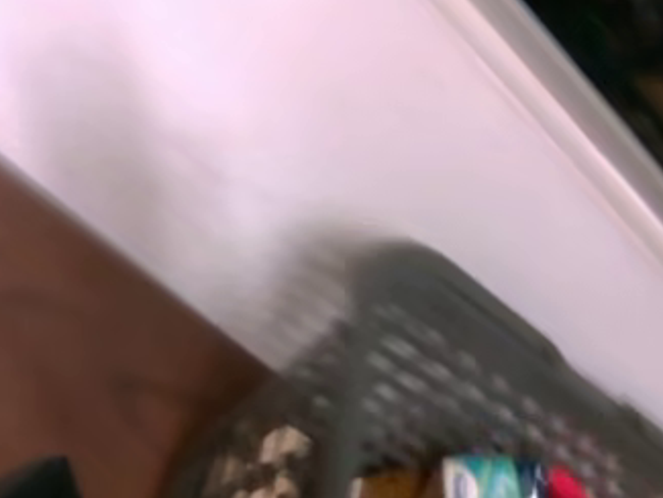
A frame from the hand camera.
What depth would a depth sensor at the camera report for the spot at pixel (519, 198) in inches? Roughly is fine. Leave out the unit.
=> 18
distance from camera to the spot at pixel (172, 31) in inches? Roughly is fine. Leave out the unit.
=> 17
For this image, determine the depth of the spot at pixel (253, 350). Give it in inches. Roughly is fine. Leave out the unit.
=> 25
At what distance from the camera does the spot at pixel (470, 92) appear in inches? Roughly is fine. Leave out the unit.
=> 16
